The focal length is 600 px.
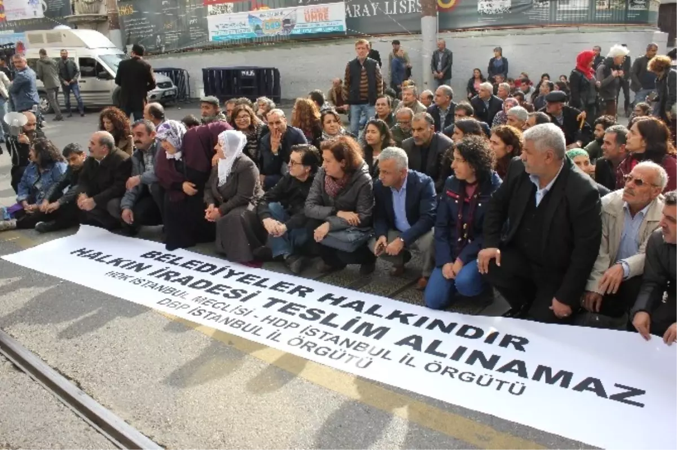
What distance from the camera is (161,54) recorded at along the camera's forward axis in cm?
2280

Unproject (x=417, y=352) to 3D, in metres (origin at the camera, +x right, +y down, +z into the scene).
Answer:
(0.54, 0.87, 4.14)

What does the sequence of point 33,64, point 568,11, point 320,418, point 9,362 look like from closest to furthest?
point 320,418
point 9,362
point 568,11
point 33,64

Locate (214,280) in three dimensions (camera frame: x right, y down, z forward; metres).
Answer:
(-1.16, 0.52, 5.62)

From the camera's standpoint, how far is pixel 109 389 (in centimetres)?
389

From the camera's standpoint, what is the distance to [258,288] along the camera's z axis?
541 cm

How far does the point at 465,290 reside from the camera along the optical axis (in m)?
4.64

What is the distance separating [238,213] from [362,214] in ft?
4.26

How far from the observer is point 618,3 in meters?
14.8

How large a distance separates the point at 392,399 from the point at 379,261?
2557mm

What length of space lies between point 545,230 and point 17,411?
3629mm

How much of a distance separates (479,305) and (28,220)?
5799 millimetres

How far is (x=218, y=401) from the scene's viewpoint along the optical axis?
3.69 meters

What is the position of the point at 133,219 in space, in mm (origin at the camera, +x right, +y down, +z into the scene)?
(-2356, -62, 6949)

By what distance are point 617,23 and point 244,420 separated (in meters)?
14.9

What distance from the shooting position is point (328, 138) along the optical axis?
714cm

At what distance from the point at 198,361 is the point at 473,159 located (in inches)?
100

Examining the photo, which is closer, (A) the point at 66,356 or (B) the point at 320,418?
(B) the point at 320,418

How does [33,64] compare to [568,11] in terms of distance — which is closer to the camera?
[568,11]

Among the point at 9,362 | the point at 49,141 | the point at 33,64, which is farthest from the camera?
the point at 33,64

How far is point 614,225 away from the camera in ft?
13.9

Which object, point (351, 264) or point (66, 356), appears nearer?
point (66, 356)

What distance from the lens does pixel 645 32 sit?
591 inches
